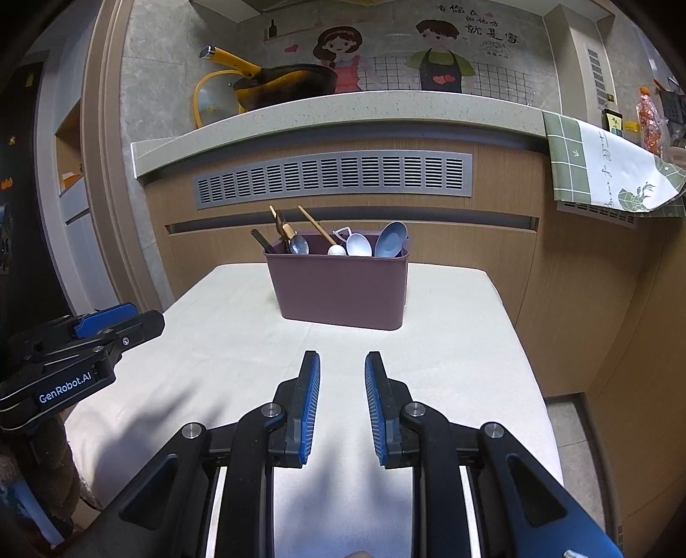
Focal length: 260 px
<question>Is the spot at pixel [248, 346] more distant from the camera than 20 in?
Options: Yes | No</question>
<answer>No</answer>
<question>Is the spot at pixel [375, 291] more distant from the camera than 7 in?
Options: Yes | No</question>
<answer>Yes</answer>
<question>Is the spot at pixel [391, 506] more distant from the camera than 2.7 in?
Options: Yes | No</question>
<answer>Yes</answer>
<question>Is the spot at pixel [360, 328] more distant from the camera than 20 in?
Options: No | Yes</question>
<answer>No</answer>
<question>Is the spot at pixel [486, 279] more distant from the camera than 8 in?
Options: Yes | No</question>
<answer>Yes</answer>
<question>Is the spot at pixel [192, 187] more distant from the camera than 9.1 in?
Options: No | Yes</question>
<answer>Yes</answer>
